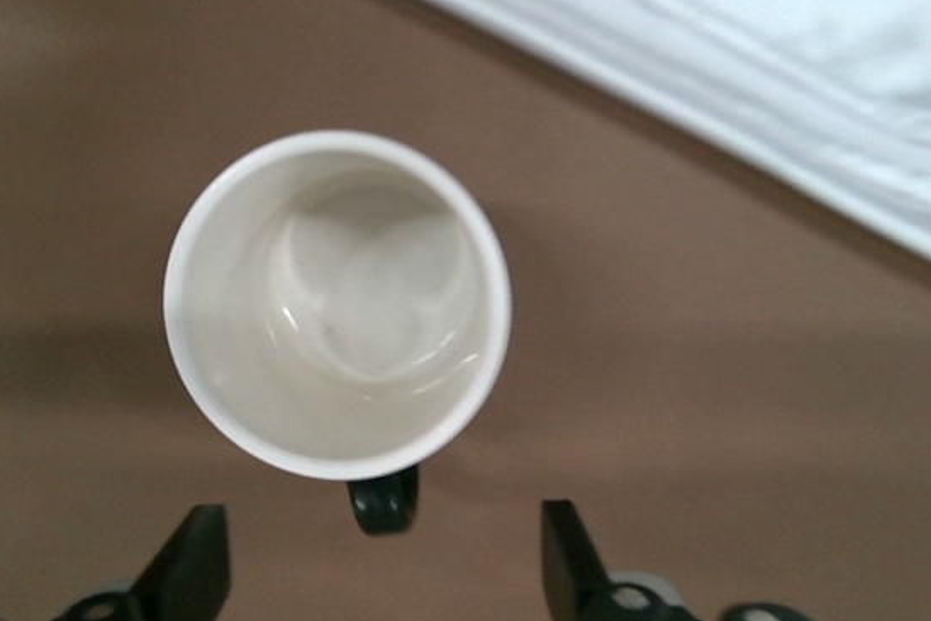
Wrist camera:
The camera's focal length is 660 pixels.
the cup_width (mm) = 102
